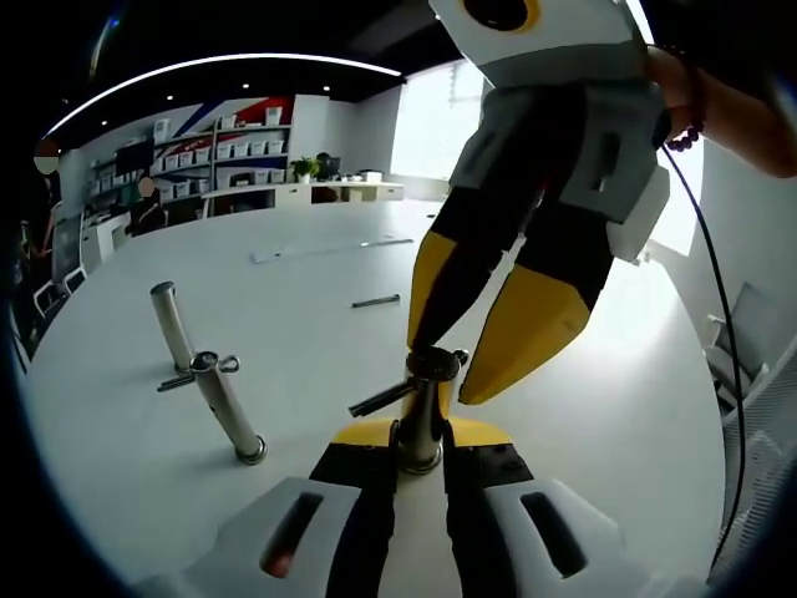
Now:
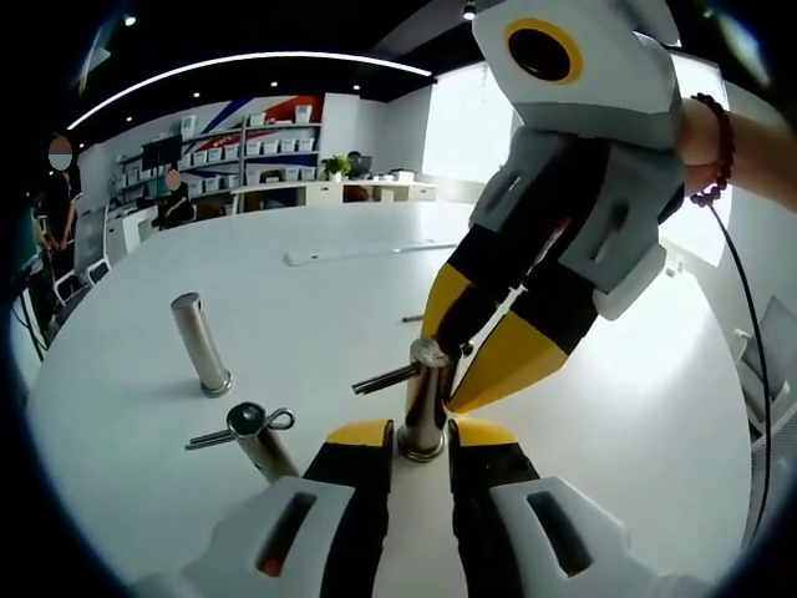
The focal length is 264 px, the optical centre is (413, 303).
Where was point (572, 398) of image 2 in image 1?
hidden
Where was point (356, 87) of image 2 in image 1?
[326, 88]
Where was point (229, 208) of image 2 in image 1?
[200, 213]
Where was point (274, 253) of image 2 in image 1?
[241, 253]
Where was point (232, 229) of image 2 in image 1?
[204, 231]
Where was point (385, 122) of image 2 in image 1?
[354, 123]
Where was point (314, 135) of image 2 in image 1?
[284, 137]
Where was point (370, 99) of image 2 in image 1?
[340, 100]
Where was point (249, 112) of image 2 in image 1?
[220, 115]
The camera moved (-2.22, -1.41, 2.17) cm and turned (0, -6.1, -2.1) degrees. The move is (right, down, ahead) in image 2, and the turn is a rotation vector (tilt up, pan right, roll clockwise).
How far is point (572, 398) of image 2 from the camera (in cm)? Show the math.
In image 1: hidden, so can't triangulate
Estimated depth ≈ 15.7 cm
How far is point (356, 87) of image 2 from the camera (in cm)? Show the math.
In image 1: (326, 88)
Lens distortion: too large to triangulate
Estimated depth ≈ 383.4 cm
